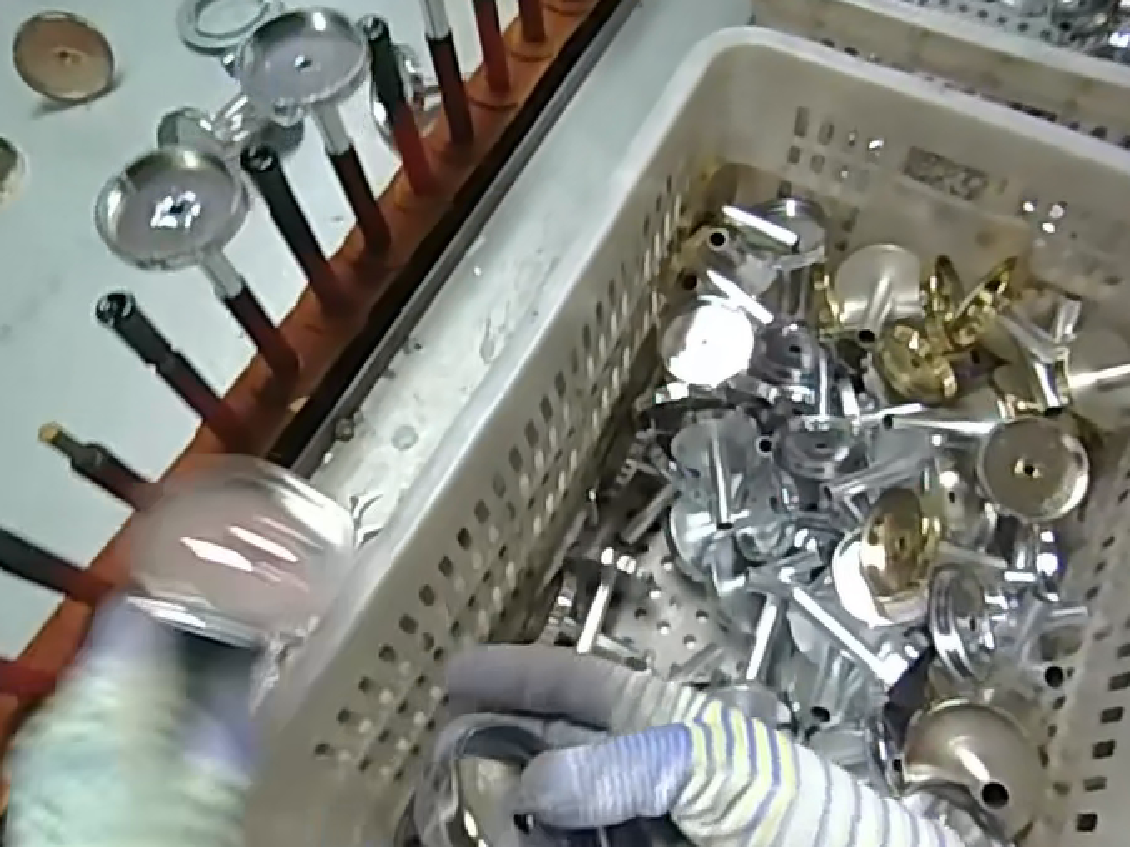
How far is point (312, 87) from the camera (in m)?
0.492
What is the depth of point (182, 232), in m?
0.447
